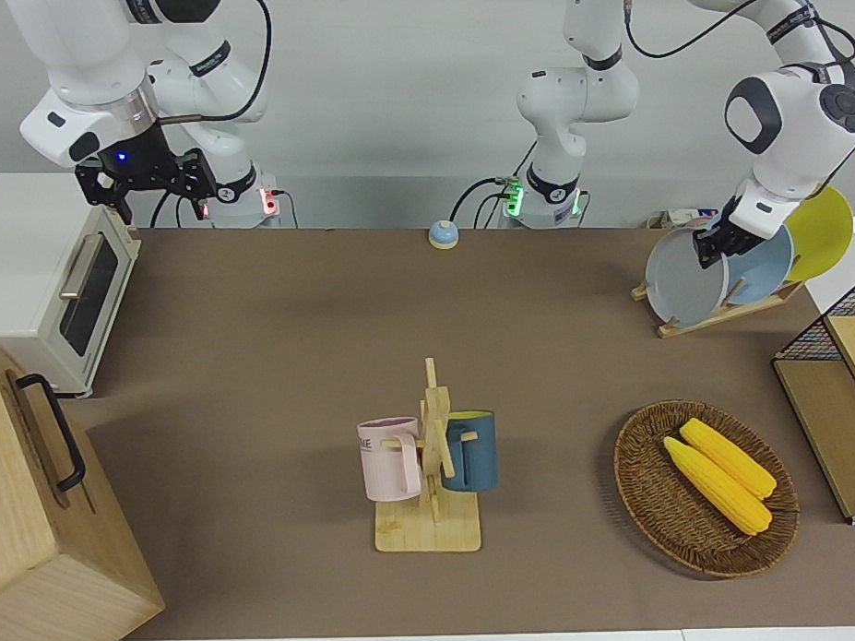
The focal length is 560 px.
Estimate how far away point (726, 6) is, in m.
0.85
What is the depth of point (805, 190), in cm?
79.8
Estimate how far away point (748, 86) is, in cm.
79.4
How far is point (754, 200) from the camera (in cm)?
82.7
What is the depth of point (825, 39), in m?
0.81
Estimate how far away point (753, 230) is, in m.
0.82
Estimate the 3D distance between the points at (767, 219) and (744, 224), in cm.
3.0
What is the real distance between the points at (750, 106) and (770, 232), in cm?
18.0
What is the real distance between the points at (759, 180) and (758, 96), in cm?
11.6
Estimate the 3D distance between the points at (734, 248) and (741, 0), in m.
0.38
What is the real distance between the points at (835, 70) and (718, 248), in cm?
29.0
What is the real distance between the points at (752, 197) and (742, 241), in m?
0.13
